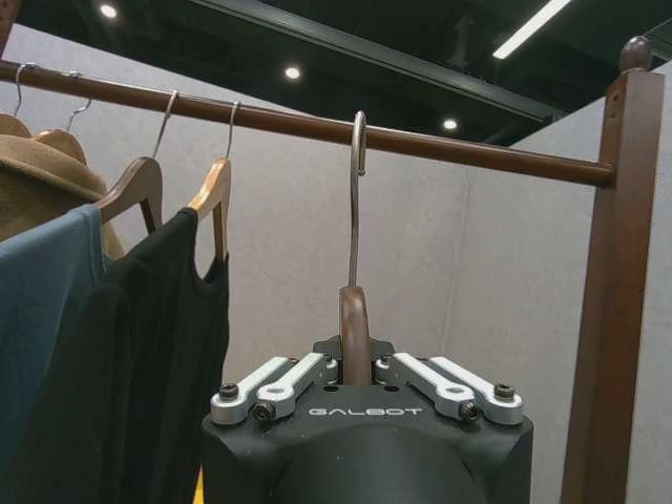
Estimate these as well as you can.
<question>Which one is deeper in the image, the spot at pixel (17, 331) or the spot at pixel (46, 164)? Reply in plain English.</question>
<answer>The spot at pixel (46, 164) sits farther back.</answer>
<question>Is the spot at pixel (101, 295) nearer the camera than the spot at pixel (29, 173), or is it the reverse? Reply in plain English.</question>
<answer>The spot at pixel (101, 295) is closer.</answer>
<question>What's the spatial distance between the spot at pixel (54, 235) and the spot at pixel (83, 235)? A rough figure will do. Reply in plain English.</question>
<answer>About 33 millimetres apart.</answer>
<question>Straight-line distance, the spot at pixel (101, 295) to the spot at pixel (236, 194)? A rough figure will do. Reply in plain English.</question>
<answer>It comes to 1893 millimetres.</answer>
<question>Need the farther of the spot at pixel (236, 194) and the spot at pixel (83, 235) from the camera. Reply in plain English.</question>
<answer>Probably the spot at pixel (236, 194).</answer>
